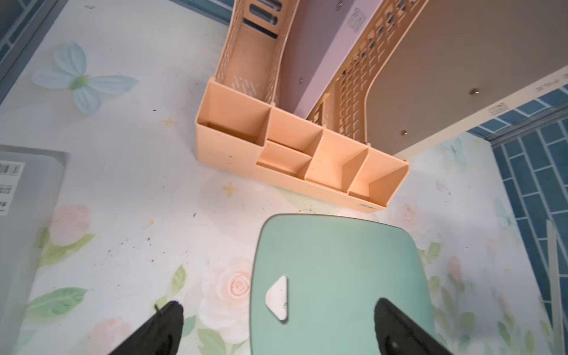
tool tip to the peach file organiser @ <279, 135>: 24.1 cm
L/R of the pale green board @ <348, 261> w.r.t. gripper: right
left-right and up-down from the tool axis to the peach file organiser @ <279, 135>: 0.2 cm to the right, 2.1 cm up
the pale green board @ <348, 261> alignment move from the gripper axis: 12.1 cm to the right, 17.1 cm down
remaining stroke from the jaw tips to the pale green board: 19.2 cm
